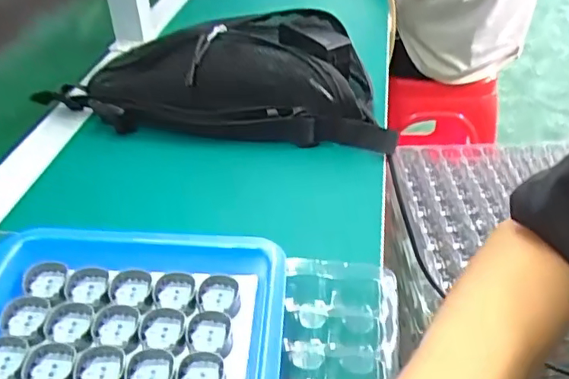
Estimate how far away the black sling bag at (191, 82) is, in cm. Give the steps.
Endpoints: (32, 100), (392, 130)
True size ≈ 36.6 cm
Apparent size = √((392 − 32)² + (130 − 100)²) = 361 px
Focal length ≈ 550 px
Distance from the camera = focal length × true size ÷ apparent size = 550 × 36.6 ÷ 361 = 55.8 cm
